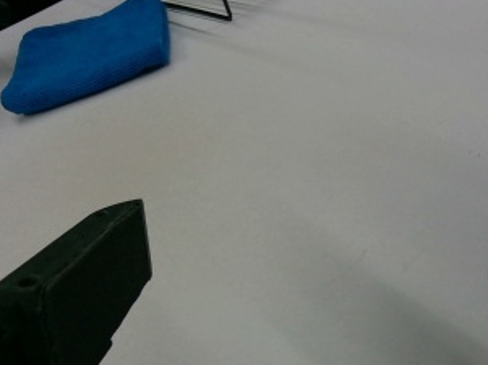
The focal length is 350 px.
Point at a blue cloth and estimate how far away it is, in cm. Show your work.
Position in the image: (80, 55)
Edge pixels: (11, 80), (167, 25)
Size in pixels = √((167 - 11)² + (80 - 25)²) = 165 px
True size ≈ 15.4 cm
Depth = focal length × true size / size in pixels = 350 × 15.4 / 165 = 32.7 cm
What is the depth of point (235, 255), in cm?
17.0
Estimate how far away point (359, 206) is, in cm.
17.3
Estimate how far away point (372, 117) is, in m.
0.212
